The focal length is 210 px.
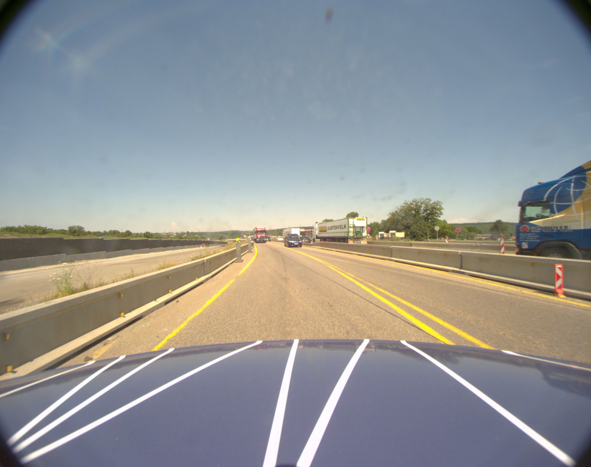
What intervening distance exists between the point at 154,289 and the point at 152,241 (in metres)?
78.5

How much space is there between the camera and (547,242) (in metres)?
8.15

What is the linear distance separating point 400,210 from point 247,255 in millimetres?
65907

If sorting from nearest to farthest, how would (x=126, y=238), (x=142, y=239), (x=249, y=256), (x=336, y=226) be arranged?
(x=249, y=256) → (x=336, y=226) → (x=126, y=238) → (x=142, y=239)

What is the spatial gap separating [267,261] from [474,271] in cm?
1042

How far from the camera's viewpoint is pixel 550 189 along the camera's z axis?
8.15m

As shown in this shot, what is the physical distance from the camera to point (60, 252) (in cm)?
3643

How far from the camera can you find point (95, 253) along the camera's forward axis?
44.1 metres

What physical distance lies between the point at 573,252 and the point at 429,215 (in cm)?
6923

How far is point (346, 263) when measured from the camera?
11024 mm

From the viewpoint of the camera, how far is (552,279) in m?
4.64

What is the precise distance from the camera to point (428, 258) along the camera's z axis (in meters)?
8.52

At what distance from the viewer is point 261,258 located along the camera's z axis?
592 inches

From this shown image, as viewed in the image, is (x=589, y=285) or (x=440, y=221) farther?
(x=440, y=221)

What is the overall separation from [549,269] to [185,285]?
9177mm

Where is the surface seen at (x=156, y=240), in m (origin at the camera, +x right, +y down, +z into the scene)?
(-48.03, 2.43, 72.25)

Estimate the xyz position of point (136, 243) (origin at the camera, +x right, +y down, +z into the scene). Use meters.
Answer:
(-45.59, 2.90, 60.01)

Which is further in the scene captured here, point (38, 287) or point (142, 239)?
point (142, 239)

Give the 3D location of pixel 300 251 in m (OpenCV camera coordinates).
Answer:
(0.46, 1.74, 19.59)

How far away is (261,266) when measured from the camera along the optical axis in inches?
448

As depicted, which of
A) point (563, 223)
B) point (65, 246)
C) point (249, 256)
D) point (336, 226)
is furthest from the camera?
point (65, 246)

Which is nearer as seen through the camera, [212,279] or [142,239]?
[212,279]

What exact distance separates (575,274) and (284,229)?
66916mm
